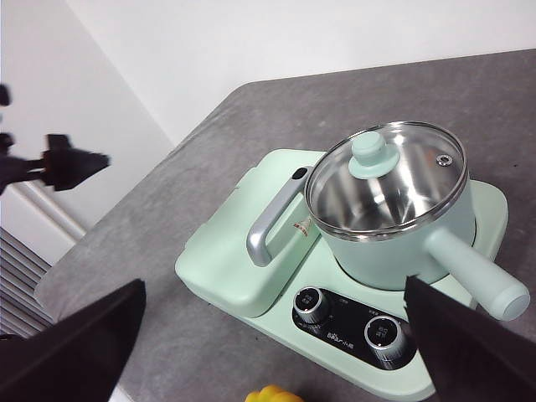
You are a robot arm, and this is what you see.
Looking down the gripper's axis, how far ahead of the tips is the steamer seen at (394, 256)? Measure in mm. Reply in plain English. 193 mm.
Quick one: fingertip distance to the lid seen at (385, 179)? Measure in mm. Reply in plain English. 264 mm, roughly.
Quick one: lateral offset from the jaws to the steamer seen at (394, 256)? Measure in mm. Reply in plain English. It comes to 106 mm right.
